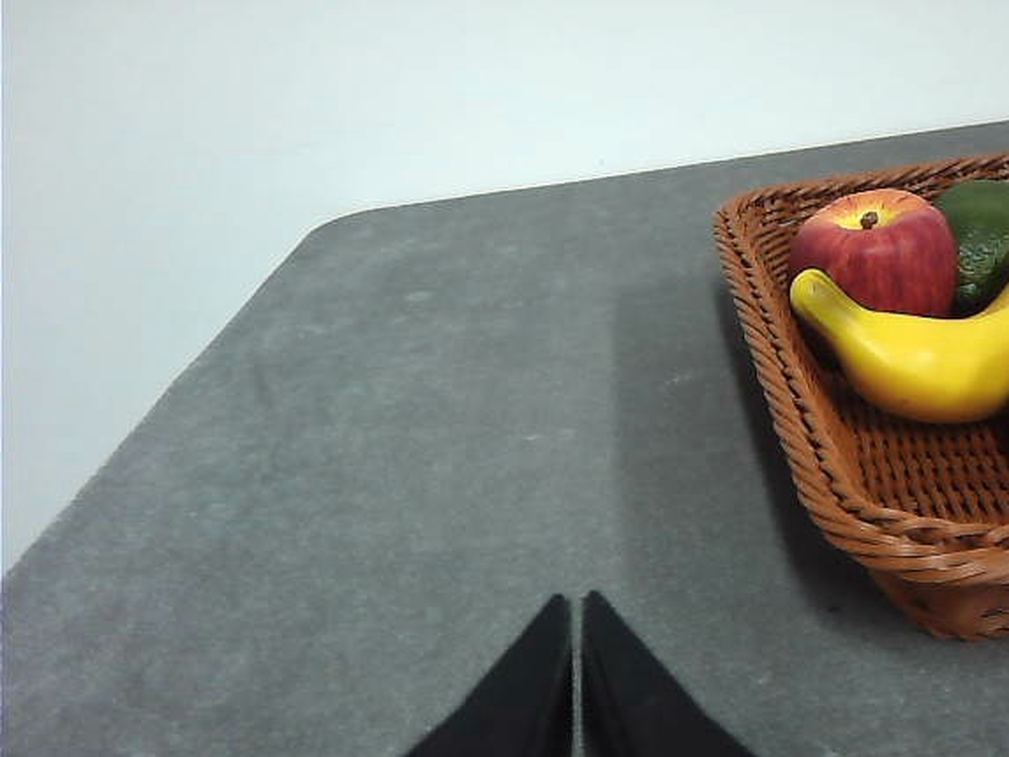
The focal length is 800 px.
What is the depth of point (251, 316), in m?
0.556
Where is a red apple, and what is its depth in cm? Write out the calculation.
Pixel: (884, 242)
Edge pixels: (795, 236), (957, 259)
Apparent size = √((957 − 795)² + (259 − 236)²) = 164 px
Actual size ≈ 6.6 cm
Depth = focal length × actual size / apparent size = 800 × 6.6 / 164 = 32.2 cm
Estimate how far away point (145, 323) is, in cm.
77.3
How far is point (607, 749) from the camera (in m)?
0.094
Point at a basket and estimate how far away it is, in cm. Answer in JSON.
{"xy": [974, 547], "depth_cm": 19.8}
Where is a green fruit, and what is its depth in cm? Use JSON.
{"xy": [994, 216], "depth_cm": 35.8}
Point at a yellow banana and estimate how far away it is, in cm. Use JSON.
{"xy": [923, 369], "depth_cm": 28.8}
